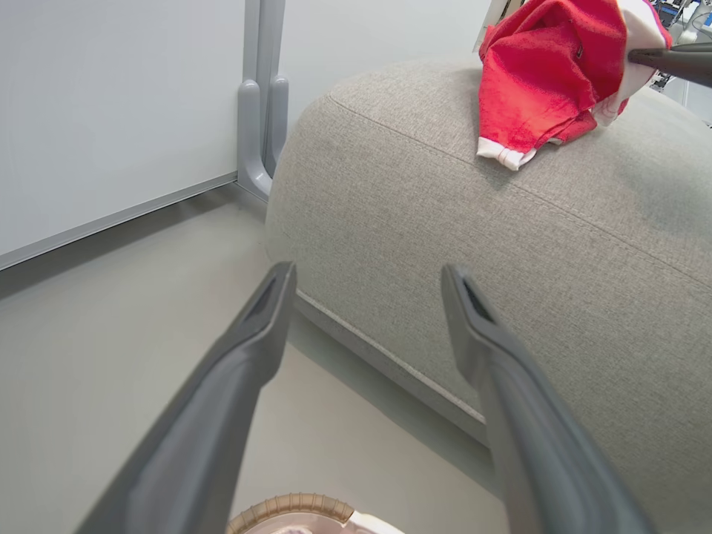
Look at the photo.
Compute the depth of the spot at column 368, row 167 in camera coordinates. Give it in inches. No need to be exact. 12 inches from the camera.
How far does the spot at column 116, row 374 sit from the seat @ column 625, row 245, in inches? No need to be exact. Estimated: 20 inches.
The grey post @ column 261, row 96 is how far from the camera, in inches? No need to be exact. About 24 inches.
How far does the camera sit from the spot at column 414, row 464, in inches? No need to be exact. Its depth is about 17 inches.
Out of the spot at column 330, row 411 and the spot at column 673, row 334, which is closer in? Looks like the spot at column 673, row 334.
From this vantage point, how far off is the seat @ column 625, row 245, in inches? No need to be exact. That's 10 inches.
